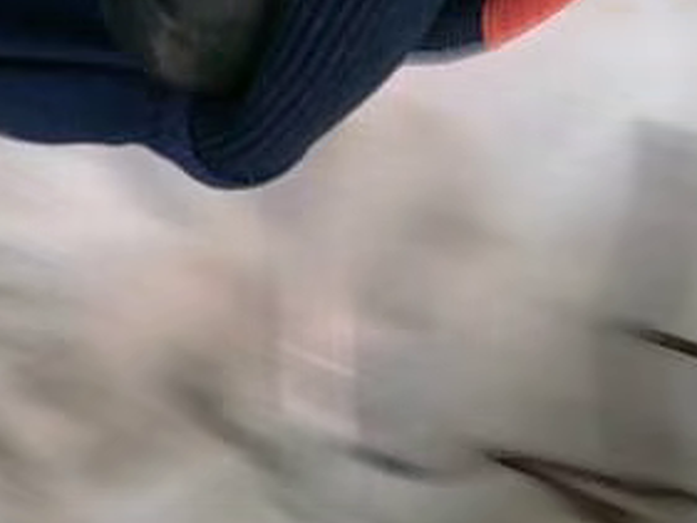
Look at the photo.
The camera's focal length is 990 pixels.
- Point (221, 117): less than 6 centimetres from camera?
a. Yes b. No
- b
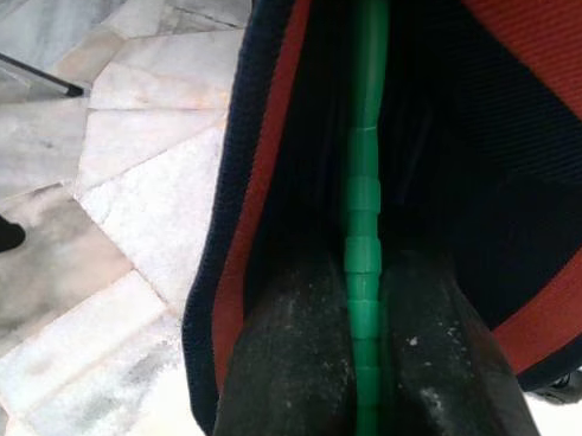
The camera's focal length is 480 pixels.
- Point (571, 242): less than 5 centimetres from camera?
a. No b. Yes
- a
